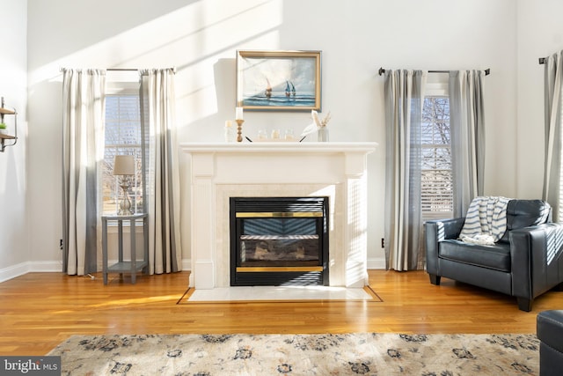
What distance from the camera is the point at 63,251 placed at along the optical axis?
3736 mm

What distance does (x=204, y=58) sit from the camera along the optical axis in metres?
3.86

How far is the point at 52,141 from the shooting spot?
383 centimetres

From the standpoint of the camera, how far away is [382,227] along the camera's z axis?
395 cm

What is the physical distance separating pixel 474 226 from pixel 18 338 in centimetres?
411

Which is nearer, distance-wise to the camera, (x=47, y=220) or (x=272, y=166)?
(x=272, y=166)

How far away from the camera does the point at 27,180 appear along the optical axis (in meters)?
3.81

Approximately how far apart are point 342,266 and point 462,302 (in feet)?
3.58

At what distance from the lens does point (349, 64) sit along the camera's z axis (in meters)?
3.89

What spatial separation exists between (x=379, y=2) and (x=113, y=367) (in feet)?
14.6

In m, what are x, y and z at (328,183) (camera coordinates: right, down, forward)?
(0.49, -0.05, 3.28)

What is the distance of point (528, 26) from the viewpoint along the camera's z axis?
3.82 metres

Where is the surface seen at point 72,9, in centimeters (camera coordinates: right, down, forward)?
(-251, -214, 382)

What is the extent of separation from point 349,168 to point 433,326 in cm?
156

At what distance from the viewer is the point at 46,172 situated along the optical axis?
12.6 feet

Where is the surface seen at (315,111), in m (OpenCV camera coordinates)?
(0.39, -0.88, 3.64)

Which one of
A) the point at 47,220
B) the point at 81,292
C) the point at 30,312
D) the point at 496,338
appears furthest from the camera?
the point at 47,220

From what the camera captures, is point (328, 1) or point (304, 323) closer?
point (304, 323)

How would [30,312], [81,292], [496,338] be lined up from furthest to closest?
[81,292]
[30,312]
[496,338]

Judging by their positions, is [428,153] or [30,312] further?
[428,153]

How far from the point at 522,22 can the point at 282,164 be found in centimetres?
349

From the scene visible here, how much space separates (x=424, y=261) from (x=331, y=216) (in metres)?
1.49

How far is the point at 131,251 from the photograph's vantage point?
11.2 ft
